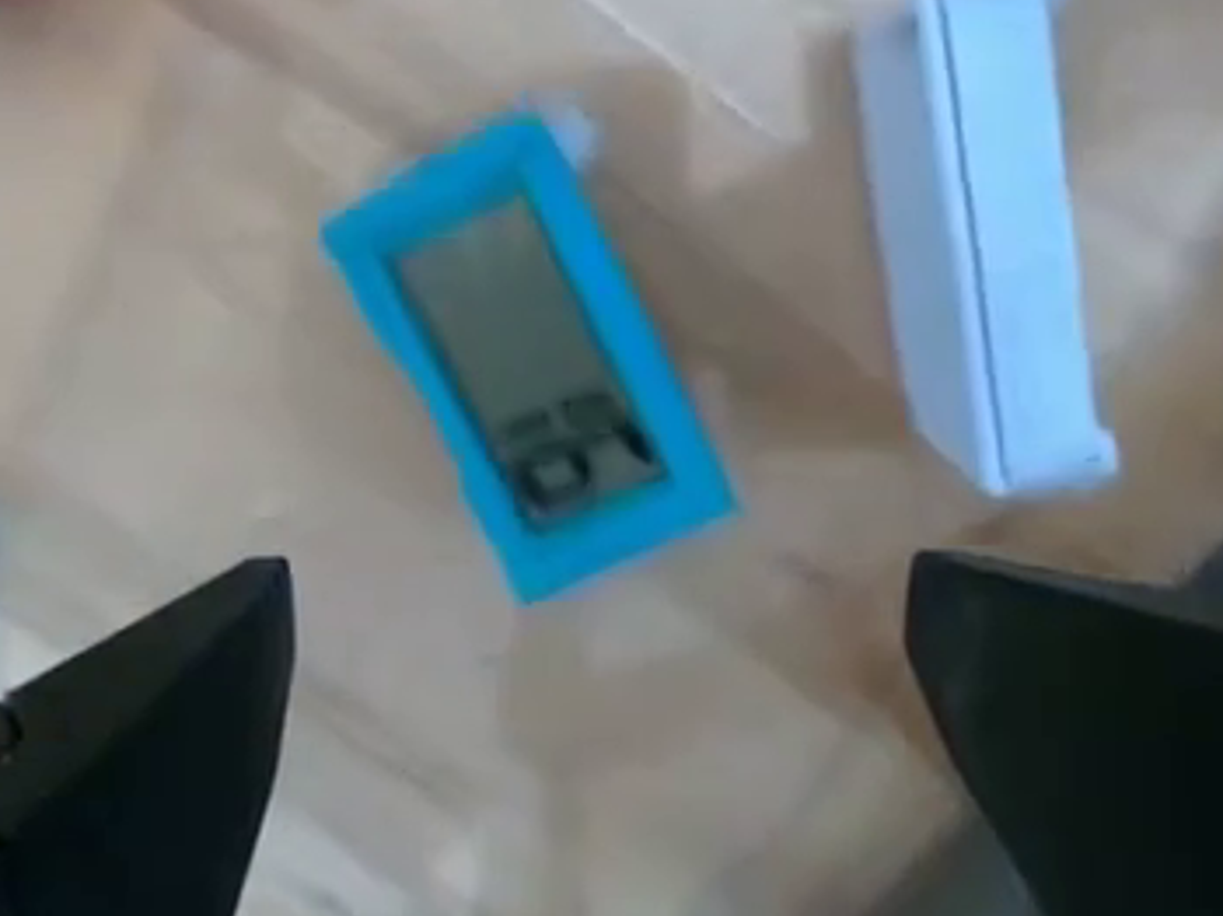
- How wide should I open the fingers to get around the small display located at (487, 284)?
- 20 millimetres.
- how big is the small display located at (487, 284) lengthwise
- 44 millimetres.
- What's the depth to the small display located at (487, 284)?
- 161 millimetres.
